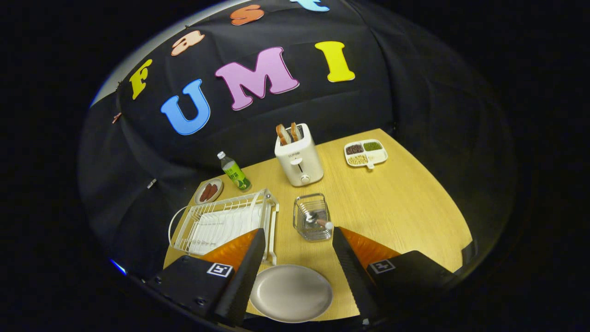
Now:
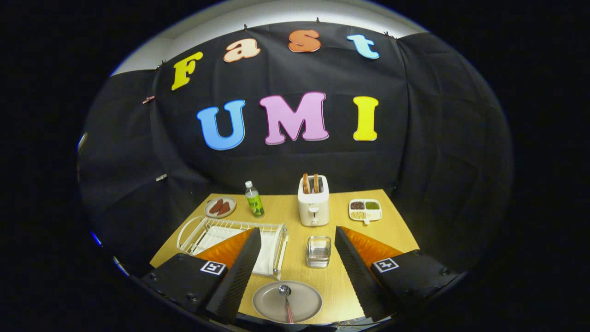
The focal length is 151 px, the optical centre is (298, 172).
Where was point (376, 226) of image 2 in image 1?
[384, 169]
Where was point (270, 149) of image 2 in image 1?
[241, 116]
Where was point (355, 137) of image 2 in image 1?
[330, 79]
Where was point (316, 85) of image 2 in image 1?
[270, 43]
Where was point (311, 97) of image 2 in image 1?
[268, 53]
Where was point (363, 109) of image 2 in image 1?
[329, 52]
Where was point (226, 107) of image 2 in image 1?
[184, 91]
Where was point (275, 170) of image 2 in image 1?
[253, 136]
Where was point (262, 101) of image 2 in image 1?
[217, 73]
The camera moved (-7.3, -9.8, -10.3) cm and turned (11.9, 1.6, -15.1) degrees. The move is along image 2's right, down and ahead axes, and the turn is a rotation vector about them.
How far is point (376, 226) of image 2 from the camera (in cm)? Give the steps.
Match in image 1: (384, 169)
Lens distortion: too large to triangulate
Depth ≈ 50.7 cm
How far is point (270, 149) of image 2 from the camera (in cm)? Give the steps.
Match in image 1: (241, 116)
Lens distortion: too large to triangulate
Depth ≈ 78.9 cm
